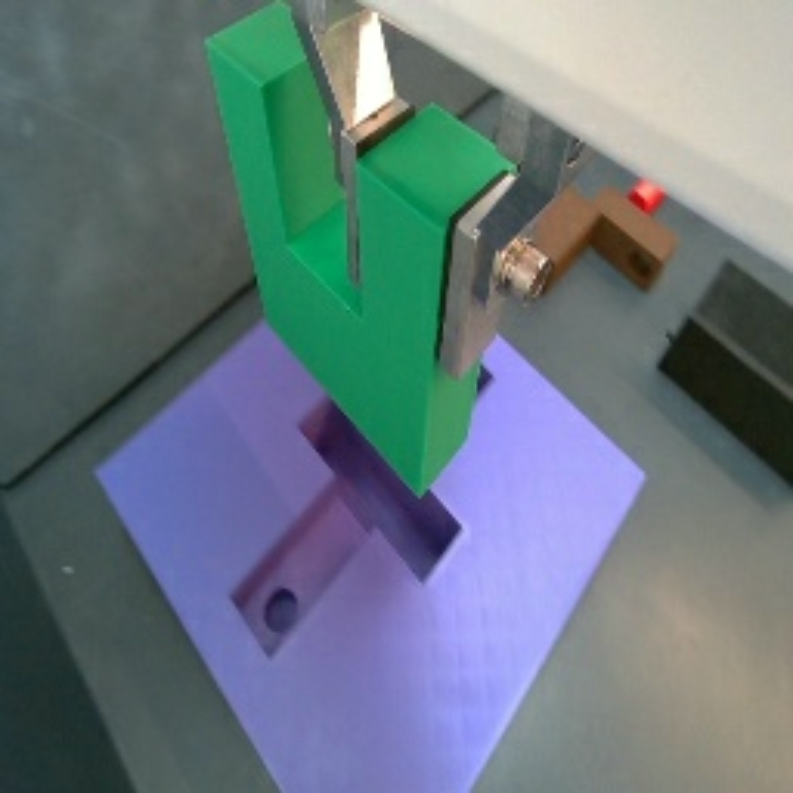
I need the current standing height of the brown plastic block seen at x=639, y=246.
1.2 inches

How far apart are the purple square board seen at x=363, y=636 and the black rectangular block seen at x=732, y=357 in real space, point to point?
11.6 inches

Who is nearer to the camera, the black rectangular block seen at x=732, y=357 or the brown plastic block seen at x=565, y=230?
The black rectangular block

